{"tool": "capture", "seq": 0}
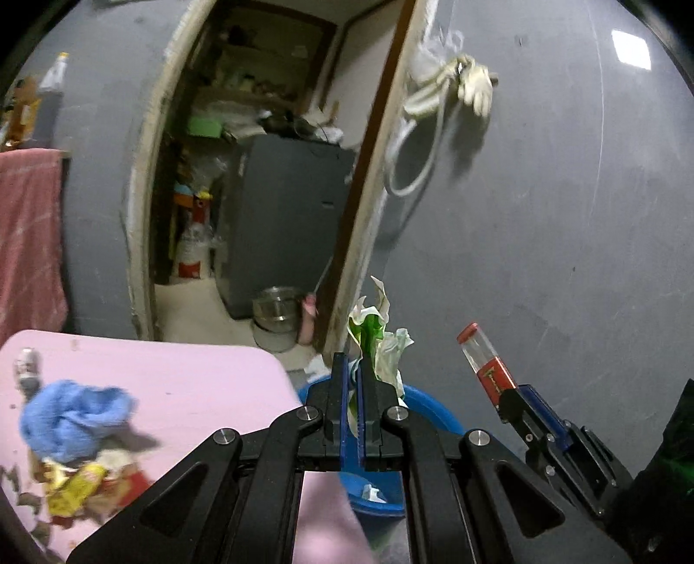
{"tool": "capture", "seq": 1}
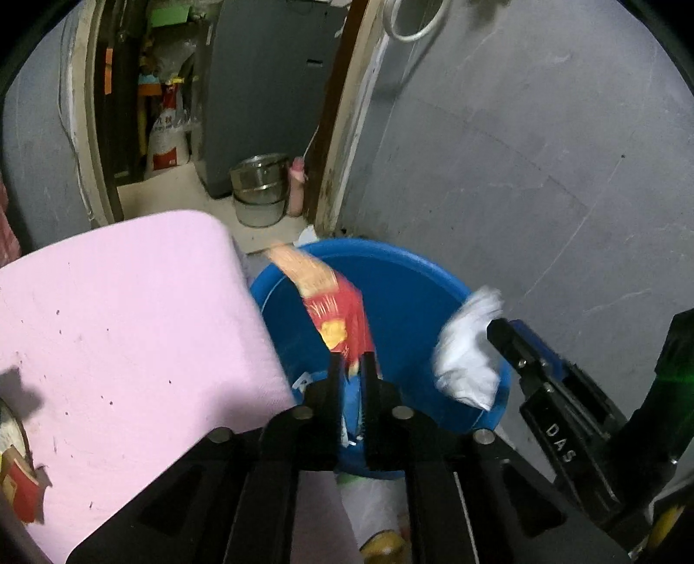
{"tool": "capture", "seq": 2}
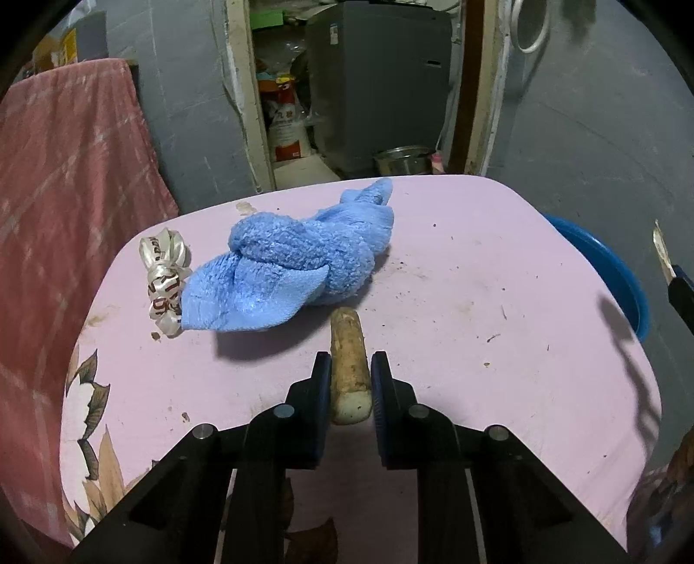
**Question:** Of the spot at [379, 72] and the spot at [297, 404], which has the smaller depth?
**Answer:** The nearer one is the spot at [297, 404].

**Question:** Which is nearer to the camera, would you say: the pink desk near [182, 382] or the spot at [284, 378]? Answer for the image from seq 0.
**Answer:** The pink desk near [182, 382] is nearer.

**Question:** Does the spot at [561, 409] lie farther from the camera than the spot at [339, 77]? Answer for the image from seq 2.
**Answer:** No.

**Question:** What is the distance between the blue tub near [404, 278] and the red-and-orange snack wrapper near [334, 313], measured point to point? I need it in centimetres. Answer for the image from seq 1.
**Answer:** Roughly 21.9 cm in a straight line.

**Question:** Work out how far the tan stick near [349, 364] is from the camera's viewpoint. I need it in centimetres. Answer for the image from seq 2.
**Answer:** I'd estimate 10.9 cm.

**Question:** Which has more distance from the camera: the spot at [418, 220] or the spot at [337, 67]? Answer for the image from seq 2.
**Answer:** It's the spot at [337, 67].

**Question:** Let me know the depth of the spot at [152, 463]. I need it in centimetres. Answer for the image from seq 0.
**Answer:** The depth is 13.8 cm.

